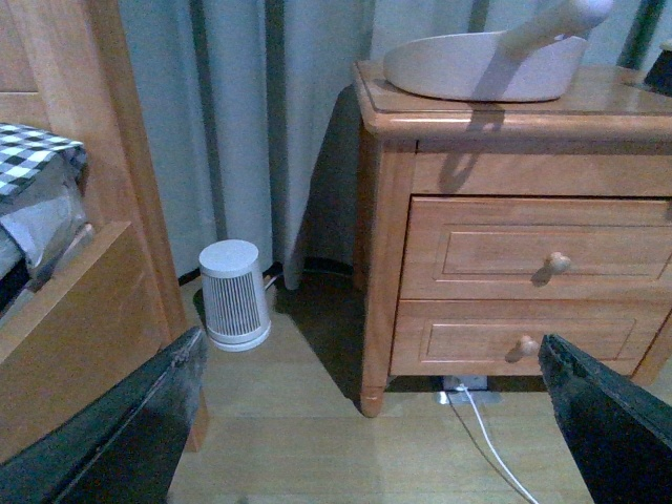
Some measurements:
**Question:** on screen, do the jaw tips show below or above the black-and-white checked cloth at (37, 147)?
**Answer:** The jaw tips appear below the black-and-white checked cloth at (37, 147) in the image.

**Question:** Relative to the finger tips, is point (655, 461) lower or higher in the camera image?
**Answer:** Point (655, 461) is lower in the camera image.

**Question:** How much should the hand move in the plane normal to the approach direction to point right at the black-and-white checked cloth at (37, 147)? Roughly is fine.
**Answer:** You'd move 10 inches left and 1 inch down.

